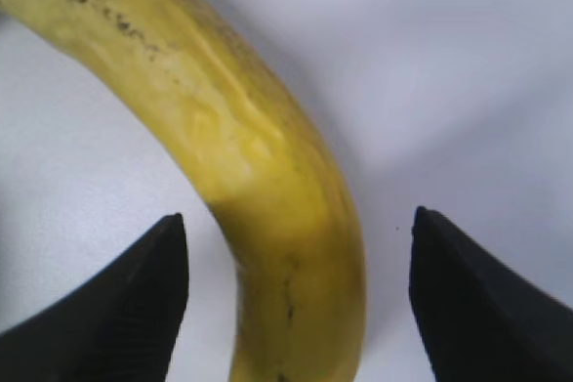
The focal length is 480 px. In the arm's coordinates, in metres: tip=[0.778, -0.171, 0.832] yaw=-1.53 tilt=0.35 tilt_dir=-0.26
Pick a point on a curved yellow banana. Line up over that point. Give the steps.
Curved yellow banana: at (253, 164)
Going straight down, the gripper lands at: (298, 245)
Gap right in the picture ≈ -0.012 m
Gap up in the picture ≈ 0.023 m
Picture right, in the arm's axes = (cos(yaw), sin(yaw)) = (cos(-1.53), sin(-1.53)) = (0.041, -0.999)
Picture up, in the arm's axes = (-sin(yaw), cos(yaw)) = (0.999, 0.041)
Move = gap right × picture right + gap up × picture up = -0.012 × (0.041, -0.999) + 0.023 × (0.999, 0.041) = (0.022, 0.013) m
Goal = tip + move = (0.778, -0.171) + (0.022, 0.013) = (0.800, -0.158) m
Length of the move = √(0.022² + 0.013²) = 0.026 m
Lined up before moving (within 0.02 m)? 0.026 ≥ 0.02, so no
